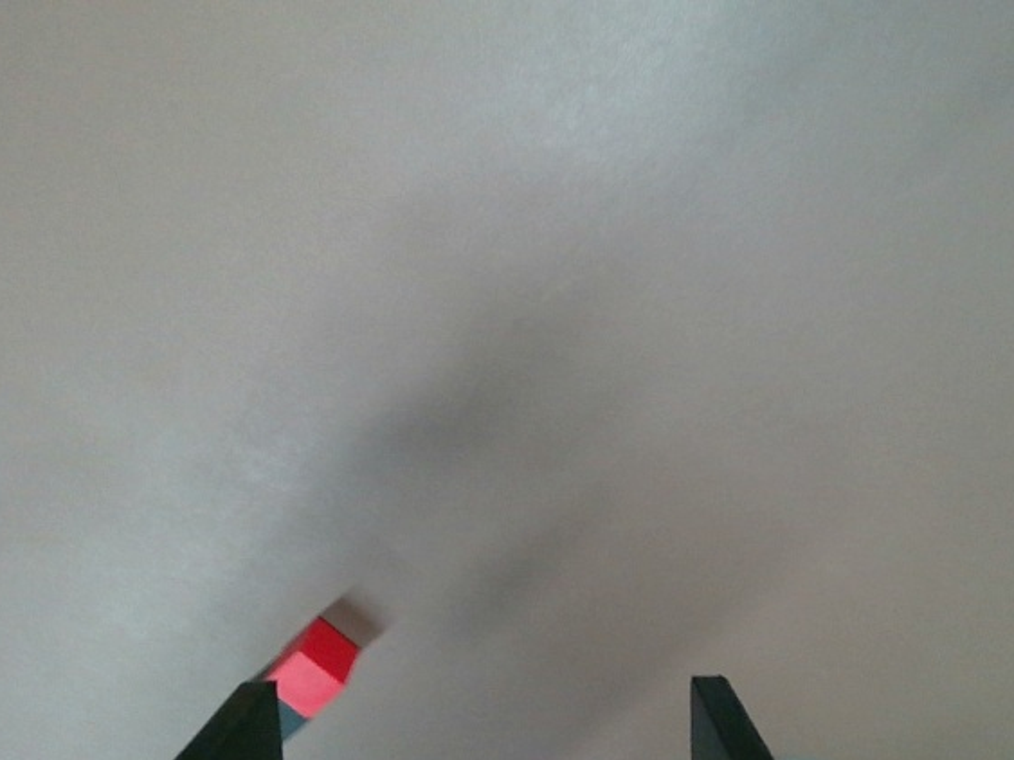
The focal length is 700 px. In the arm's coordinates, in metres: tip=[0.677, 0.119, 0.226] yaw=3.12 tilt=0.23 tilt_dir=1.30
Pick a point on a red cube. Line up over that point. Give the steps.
Red cube: pixel (316, 665)
Spot straight below the gripper: (531, 402)
Error right in the picture ≈ -0.124 m
Error up in the picture ≈ -0.147 m
Picture right, in the arm's axes = (cos(yaw), sin(yaw)) = (cos(3.12), sin(3.12)) = (-1.000, 0.022)
Picture up, in the arm's axes = (-sin(yaw), cos(yaw)) = (-0.022, -1.000)
Move = error right * picture right + error up * picture up = -0.124 * (-1.000, 0.022) + (-0.147) * (-0.022, -1.000) = (0.127, 0.144) m
New position = tip + move = (0.677, 0.119) + (0.127, 0.144) = (0.804, 0.263) m
Length of the move = sqrt(0.127^2 + 0.144^2) = 0.192 m
Already lined up (within 0.02 m)? 0.192 >= 0.02, so no
